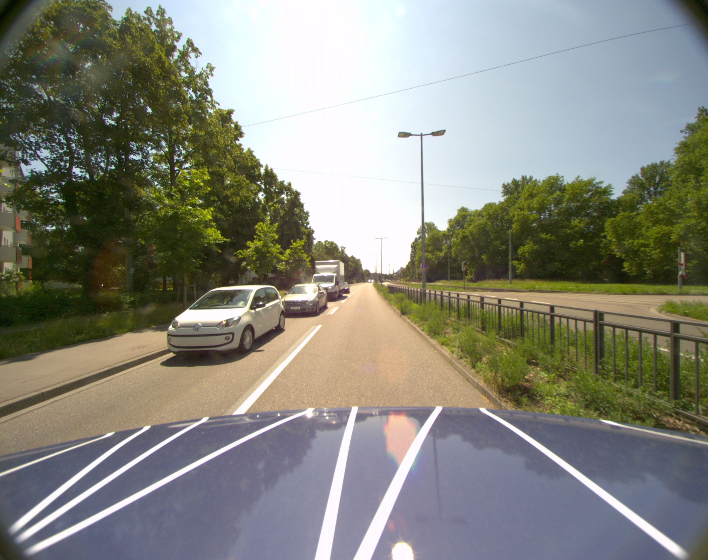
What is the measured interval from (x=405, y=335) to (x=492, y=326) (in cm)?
249

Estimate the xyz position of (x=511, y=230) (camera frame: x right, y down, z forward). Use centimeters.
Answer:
(3604, -1202, 5744)

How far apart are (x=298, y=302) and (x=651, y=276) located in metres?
60.6

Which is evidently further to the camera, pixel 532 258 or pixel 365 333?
pixel 532 258

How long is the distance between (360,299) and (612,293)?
20.5 meters

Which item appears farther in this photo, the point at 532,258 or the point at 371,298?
the point at 532,258

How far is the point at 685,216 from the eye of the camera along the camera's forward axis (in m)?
32.6

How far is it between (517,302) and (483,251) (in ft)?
177

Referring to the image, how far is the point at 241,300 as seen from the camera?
7674 millimetres

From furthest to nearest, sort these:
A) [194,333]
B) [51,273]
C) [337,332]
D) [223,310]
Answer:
[51,273], [337,332], [223,310], [194,333]

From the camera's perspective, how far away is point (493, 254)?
195 ft

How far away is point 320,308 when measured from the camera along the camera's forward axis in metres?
12.4

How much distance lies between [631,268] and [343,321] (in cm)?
5103

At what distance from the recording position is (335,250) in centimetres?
6693

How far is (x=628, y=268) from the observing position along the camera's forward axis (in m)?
38.3

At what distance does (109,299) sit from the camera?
11.6 metres

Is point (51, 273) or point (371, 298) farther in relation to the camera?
point (51, 273)

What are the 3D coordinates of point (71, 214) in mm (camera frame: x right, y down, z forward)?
(-11738, -2807, 10283)

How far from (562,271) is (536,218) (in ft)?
40.1

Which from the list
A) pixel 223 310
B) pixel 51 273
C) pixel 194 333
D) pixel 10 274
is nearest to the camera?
pixel 194 333

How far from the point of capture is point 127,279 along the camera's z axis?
14.5 metres

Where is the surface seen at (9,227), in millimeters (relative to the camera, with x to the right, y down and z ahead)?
(-26867, -4297, 19332)

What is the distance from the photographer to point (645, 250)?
4000cm
